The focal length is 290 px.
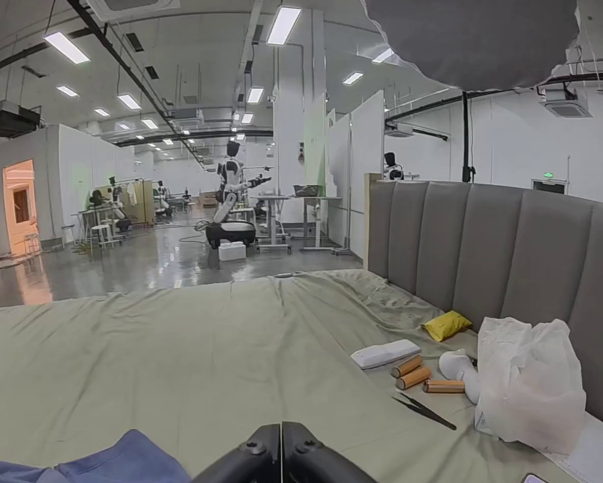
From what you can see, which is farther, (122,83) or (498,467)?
(122,83)

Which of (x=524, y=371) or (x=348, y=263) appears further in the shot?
(x=348, y=263)

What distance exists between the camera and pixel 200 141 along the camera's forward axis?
6880 mm

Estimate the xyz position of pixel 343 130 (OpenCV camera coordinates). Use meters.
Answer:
(0.540, -1.450, 3.612)

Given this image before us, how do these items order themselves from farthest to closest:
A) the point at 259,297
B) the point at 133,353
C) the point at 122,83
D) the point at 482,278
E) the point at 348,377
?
the point at 122,83, the point at 259,297, the point at 482,278, the point at 133,353, the point at 348,377

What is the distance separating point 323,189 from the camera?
377.4cm

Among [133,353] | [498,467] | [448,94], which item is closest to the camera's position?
[498,467]

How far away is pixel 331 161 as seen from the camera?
4.061 meters

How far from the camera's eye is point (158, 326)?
64.1cm

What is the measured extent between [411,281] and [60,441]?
923 mm

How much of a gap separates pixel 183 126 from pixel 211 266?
5511 mm

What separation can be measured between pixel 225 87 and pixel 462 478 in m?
8.357

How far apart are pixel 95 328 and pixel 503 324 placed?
0.898 m

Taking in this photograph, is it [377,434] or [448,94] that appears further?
[448,94]

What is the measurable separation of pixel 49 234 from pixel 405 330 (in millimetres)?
7455

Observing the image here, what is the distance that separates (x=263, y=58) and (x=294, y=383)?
23.578 feet

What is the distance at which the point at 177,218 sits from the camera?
645.0 centimetres

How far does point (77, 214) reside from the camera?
5.395 m

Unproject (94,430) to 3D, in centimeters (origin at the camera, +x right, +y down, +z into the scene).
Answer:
(-30.7, 26.1, 28.5)

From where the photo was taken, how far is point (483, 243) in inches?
22.92

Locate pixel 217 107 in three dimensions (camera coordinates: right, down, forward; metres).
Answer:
(-2.147, -3.639, 7.122)

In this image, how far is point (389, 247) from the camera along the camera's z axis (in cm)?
96.5

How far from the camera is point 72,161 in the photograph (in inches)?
208.29
